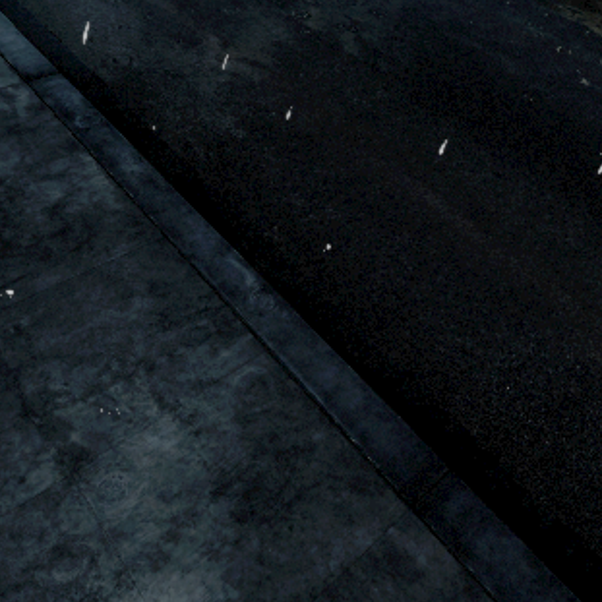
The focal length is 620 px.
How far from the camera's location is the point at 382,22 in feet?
25.8

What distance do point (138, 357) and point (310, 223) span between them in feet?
6.28

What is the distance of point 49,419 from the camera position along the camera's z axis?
3656mm

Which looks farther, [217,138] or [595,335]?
[217,138]

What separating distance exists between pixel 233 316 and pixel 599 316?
2826mm

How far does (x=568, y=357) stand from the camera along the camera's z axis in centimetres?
449

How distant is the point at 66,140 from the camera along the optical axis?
207 inches

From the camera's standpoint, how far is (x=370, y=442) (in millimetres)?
3652

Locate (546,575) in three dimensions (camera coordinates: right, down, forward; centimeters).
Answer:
(124, 134, 326)

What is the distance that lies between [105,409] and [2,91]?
11.7 feet

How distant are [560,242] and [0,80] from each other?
533 centimetres

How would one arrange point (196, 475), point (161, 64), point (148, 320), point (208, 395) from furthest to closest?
point (161, 64)
point (148, 320)
point (208, 395)
point (196, 475)

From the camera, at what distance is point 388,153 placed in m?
5.92

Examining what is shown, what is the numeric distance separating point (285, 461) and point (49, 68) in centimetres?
455

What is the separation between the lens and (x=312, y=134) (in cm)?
603

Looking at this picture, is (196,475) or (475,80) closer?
(196,475)

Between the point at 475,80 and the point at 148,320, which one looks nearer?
the point at 148,320

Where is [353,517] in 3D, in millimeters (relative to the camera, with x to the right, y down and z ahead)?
(286, 1088, 3410)

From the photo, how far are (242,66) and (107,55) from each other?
1.49m

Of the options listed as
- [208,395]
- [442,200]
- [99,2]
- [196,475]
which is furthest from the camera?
[99,2]

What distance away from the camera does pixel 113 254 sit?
4.46m

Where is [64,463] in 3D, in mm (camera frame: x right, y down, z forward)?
(-1211, 809, 3504)

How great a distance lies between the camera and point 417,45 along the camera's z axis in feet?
24.6
